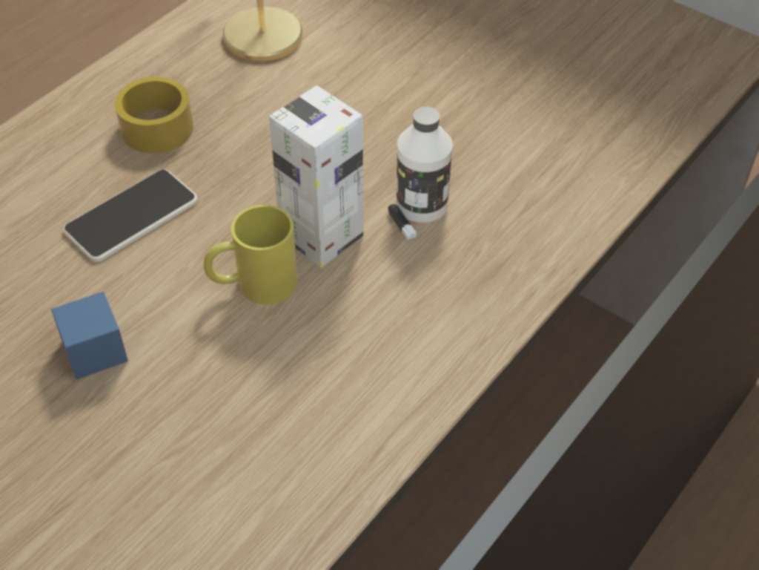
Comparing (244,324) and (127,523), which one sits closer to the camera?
(127,523)

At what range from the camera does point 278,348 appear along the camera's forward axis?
1.222 meters

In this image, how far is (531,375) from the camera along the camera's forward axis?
6.788 ft

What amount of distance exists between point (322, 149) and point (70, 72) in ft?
5.410

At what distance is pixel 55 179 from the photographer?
139.0 cm

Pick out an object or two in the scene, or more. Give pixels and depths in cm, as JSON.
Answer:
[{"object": "cube", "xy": [90, 335], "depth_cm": 115.9}, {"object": "plug", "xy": [401, 221], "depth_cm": 132.9}]

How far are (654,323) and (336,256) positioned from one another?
1.418 feet

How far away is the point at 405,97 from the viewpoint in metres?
1.495

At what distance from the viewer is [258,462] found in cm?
112.9

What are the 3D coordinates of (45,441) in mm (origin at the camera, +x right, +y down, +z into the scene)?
(-343, 161, 1143)

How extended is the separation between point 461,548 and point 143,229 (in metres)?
0.638

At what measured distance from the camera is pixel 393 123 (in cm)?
146.2

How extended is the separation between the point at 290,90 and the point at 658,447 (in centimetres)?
67.0

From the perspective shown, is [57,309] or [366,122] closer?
[57,309]

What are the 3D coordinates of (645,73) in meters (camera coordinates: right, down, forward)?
(0.366, -0.290, 1.531)

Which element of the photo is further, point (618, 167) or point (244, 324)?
point (618, 167)

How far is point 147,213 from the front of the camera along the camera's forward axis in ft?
4.403

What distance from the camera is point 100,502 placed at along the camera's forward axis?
1.099 meters
